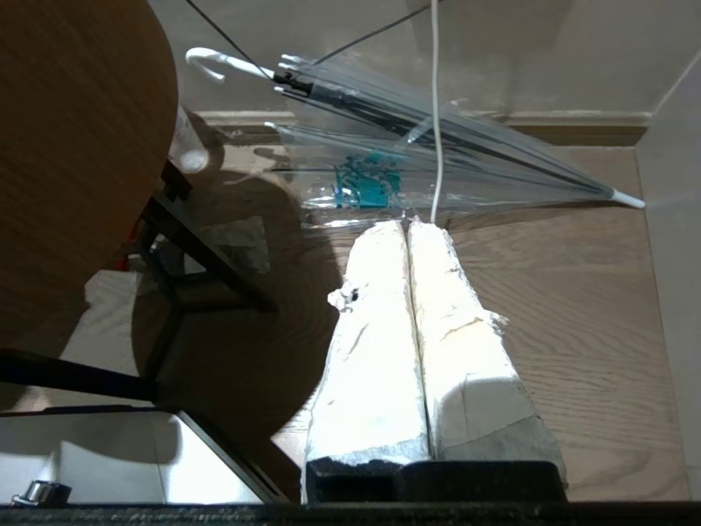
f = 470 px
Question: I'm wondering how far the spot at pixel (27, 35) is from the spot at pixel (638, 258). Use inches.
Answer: 33 inches

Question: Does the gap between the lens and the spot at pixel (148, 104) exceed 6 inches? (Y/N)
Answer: Y

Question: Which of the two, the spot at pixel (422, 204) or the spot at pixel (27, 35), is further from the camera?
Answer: the spot at pixel (422, 204)

